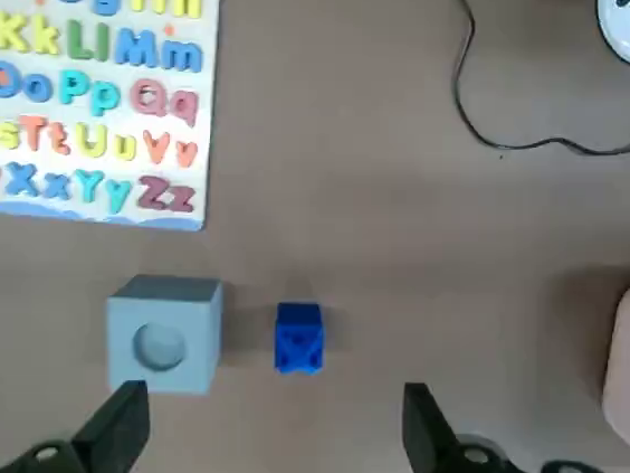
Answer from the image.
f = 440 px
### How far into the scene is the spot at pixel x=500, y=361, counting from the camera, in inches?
The camera is 19.7 inches from the spot at pixel x=500, y=361.

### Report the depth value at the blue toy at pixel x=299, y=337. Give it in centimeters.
It's 40.1 centimeters away.

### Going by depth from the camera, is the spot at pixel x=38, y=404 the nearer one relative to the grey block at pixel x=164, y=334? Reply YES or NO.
NO

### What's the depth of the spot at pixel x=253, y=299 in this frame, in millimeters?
I'd say 465 millimeters.

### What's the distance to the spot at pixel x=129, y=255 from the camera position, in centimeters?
Approximately 44.7 centimeters.

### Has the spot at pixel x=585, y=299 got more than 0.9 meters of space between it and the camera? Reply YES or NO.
NO

